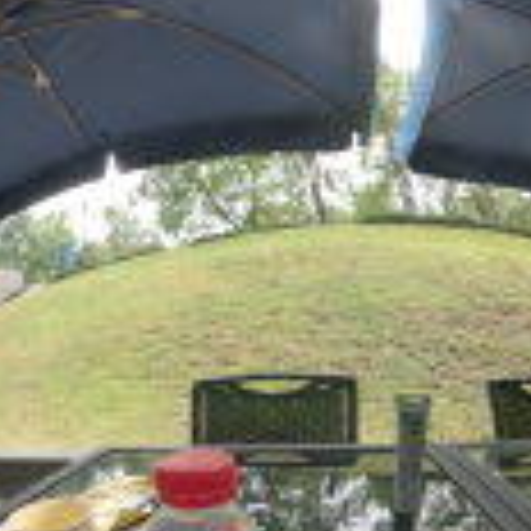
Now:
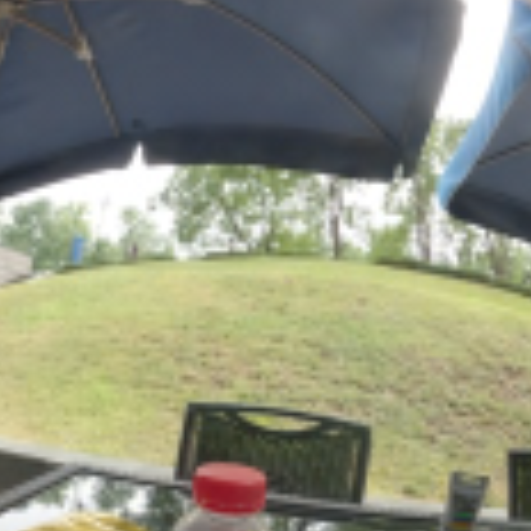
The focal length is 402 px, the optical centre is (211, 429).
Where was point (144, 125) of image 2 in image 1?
[111, 136]
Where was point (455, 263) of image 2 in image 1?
[440, 210]
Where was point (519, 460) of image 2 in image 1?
[500, 387]
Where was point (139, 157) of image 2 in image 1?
[112, 166]
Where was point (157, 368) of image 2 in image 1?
[164, 358]
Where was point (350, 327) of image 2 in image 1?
[342, 289]
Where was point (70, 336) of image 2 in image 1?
[75, 341]
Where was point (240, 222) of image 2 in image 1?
[222, 202]
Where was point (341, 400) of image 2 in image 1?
[343, 361]
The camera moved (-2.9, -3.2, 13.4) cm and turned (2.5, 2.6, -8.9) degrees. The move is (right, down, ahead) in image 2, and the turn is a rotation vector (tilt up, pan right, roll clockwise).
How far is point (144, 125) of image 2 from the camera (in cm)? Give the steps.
Same point in image 1: (111, 136)
Lens distortion: too large to triangulate
Estimated depth ≈ 150.0 cm
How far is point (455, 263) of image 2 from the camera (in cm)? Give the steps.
Same point in image 1: (440, 210)
Lens distortion: too large to triangulate
Estimated depth ≈ 427.7 cm
